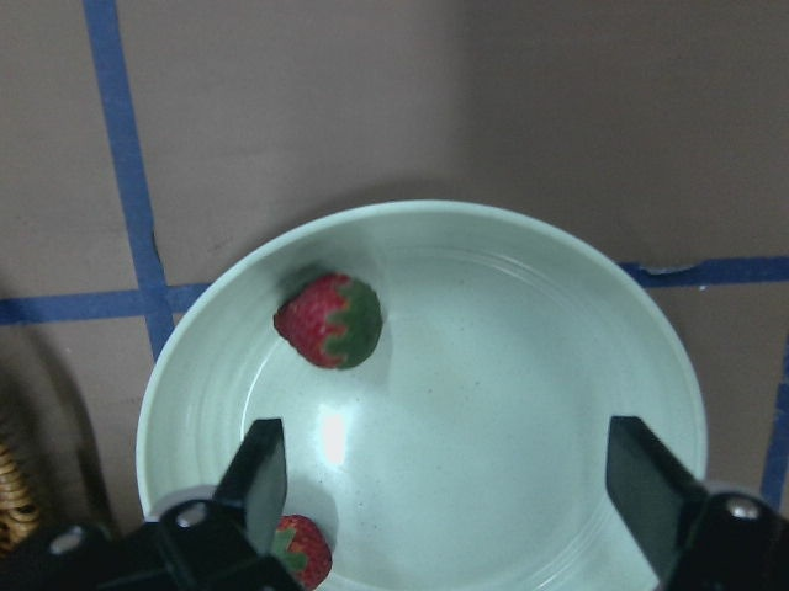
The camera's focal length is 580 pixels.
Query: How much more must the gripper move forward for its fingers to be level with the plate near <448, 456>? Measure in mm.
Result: 54 mm
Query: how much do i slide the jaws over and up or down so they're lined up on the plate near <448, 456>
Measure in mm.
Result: Right 4 mm, then down 35 mm
